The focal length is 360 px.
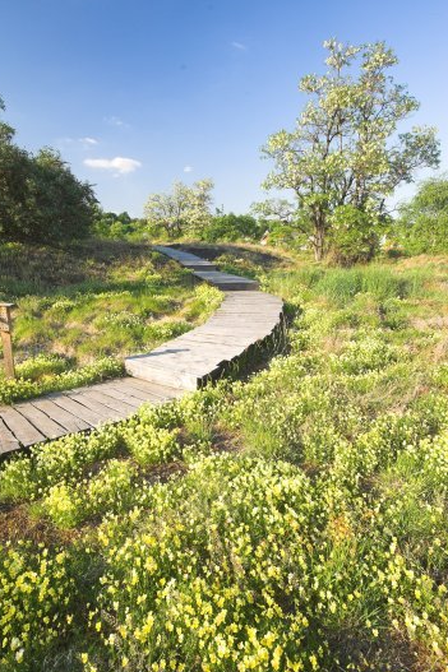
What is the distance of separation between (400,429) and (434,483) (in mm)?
993

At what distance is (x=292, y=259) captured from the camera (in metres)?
25.1

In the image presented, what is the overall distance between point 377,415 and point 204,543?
10.4 ft

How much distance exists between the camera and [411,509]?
125 inches

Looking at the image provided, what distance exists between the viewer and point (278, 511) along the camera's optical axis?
3106 mm

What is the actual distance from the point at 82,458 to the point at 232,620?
8.35 feet

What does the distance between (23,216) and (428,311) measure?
16362mm

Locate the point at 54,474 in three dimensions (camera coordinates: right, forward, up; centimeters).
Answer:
(-182, 388, -149)

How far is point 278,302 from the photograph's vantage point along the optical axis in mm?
11338

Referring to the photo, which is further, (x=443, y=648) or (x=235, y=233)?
(x=235, y=233)

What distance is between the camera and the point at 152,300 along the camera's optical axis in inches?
465

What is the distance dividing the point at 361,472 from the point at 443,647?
1.72 metres

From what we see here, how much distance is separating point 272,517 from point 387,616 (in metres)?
0.95

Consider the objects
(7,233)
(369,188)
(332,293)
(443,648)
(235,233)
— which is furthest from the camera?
(235,233)

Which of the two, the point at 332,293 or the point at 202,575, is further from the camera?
the point at 332,293

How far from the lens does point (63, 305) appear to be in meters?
11.2

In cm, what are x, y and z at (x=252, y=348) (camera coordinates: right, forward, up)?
(57, 755, -26)

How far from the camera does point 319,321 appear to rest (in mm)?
9194

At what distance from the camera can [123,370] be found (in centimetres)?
731

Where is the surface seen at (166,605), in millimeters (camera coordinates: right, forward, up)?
(-370, 2349, -1722)

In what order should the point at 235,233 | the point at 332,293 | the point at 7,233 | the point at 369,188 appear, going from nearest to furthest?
the point at 332,293 → the point at 7,233 → the point at 369,188 → the point at 235,233

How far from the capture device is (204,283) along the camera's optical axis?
1479 centimetres

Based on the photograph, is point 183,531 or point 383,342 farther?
point 383,342
